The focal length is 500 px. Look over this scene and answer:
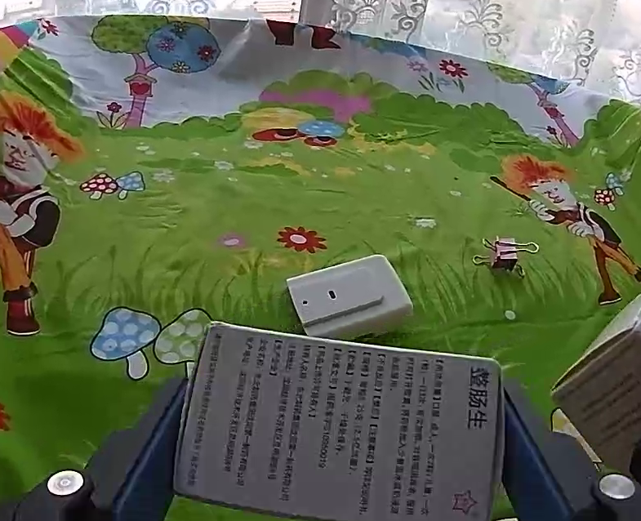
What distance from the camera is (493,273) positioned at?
17.30 inches

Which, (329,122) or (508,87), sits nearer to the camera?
(329,122)

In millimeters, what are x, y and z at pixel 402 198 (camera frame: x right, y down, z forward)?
(82, -62, 500)

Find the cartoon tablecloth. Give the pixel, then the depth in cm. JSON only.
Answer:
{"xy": [185, 257], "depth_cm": 39.4}

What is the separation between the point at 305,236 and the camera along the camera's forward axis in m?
0.437

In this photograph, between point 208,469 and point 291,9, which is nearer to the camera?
point 208,469

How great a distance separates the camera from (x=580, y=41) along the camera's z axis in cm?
73.8

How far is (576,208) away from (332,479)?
56.2cm

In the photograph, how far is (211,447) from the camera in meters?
0.096

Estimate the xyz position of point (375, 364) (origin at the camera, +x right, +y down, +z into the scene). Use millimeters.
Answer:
(11, 22, 105)

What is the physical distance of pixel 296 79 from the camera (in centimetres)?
64.0

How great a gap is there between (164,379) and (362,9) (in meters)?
0.609

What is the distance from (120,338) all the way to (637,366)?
0.309m

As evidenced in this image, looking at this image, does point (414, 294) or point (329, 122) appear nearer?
point (414, 294)

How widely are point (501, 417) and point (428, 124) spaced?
57.7cm

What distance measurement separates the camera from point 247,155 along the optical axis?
1.688ft

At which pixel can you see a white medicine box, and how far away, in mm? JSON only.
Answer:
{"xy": [340, 433], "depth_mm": 98}

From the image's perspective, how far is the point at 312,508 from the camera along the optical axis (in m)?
0.091

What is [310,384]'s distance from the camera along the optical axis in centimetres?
10.2

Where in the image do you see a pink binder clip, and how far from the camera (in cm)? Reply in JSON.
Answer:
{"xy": [504, 255], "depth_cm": 43.2}
